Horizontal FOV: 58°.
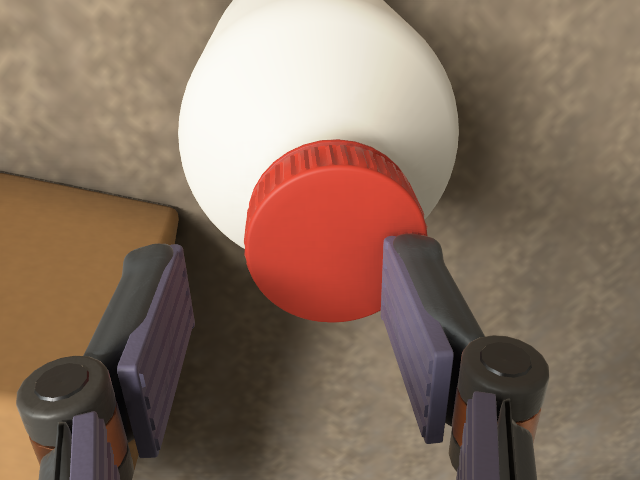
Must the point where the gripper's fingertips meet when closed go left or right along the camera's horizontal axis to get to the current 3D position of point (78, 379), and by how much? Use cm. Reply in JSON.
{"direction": "left", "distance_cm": 3.3}

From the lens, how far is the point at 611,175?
0.339 metres

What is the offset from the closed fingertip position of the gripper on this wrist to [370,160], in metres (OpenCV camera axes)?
(0.020, -0.036, 0.003)

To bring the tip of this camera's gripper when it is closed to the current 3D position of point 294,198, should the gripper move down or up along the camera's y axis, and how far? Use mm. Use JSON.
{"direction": "up", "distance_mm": 26}

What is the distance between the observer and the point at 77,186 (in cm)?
32.3

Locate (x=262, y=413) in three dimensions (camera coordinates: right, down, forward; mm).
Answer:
(-42, 127, 422)

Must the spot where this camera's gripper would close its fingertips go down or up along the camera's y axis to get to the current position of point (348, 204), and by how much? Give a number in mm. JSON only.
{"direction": "up", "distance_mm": 25}

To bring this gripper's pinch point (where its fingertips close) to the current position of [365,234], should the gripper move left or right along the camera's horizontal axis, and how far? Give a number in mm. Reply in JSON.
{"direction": "right", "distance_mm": 19}

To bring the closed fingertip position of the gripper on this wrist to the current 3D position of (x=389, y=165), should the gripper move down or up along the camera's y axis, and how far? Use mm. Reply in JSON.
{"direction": "up", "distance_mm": 35}

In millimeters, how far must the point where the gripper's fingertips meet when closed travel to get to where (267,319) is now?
247

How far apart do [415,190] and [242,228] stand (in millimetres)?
58

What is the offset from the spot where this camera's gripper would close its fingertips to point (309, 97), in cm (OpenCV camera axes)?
(0.4, -5.7, 2.9)

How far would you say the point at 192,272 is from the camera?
35.7 cm

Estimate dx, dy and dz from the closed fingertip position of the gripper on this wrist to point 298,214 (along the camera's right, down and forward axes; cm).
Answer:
(0.2, -2.3, 0.2)

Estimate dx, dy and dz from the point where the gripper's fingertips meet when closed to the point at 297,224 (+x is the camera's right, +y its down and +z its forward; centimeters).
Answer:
(0.2, -2.0, 0.3)

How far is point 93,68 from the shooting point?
0.956 ft

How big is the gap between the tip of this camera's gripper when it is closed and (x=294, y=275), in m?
0.013

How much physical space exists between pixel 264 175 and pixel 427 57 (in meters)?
0.073

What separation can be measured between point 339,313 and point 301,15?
9.1cm

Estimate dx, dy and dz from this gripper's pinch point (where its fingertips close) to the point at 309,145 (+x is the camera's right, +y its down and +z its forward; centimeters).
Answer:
(0.5, -4.1, 1.0)
